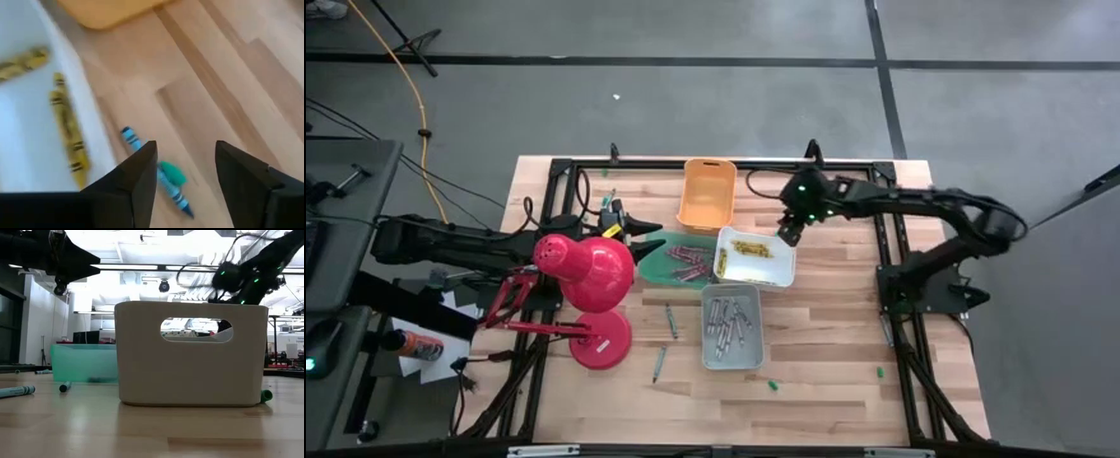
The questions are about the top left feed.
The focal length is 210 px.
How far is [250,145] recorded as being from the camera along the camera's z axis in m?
0.169

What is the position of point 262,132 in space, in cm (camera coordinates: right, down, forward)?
(9.6, 1.6, 16.9)

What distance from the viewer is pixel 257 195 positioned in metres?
0.062

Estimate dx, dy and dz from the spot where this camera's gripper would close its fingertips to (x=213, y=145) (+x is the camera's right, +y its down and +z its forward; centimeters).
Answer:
(3.3, 0.9, 6.5)

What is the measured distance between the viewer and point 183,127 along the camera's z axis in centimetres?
18.0

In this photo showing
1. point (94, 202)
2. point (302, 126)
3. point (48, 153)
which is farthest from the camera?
point (48, 153)

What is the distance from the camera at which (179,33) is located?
0.199 meters

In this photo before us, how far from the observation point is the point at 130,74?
0.197 meters

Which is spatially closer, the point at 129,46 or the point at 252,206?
the point at 252,206

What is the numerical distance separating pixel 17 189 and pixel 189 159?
0.500 feet

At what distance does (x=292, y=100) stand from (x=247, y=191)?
0.468 ft

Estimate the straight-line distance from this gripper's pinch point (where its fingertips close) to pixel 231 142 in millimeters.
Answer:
80

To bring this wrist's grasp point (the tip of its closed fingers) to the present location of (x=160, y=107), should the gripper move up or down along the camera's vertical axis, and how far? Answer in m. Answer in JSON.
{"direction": "up", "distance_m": 0.024}

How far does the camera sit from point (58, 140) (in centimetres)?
19.3

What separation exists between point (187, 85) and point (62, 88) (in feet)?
0.377

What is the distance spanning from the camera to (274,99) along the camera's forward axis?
17.3 cm

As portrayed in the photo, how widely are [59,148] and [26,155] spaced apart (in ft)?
0.105

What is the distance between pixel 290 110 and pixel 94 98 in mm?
178

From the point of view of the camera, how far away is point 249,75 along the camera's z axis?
0.181 metres

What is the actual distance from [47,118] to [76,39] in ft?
0.274

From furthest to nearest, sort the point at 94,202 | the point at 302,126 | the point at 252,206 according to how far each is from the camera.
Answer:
the point at 302,126, the point at 252,206, the point at 94,202

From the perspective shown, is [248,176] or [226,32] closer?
[248,176]

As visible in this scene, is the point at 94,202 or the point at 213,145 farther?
the point at 213,145

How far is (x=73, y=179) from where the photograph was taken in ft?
0.600

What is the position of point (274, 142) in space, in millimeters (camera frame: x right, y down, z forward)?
(105, 24, 166)

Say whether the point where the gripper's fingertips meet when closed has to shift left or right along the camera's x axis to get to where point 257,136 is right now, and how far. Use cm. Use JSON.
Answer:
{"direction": "right", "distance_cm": 7.1}

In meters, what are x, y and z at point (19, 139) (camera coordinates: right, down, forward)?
(-0.121, 0.023, 0.199)
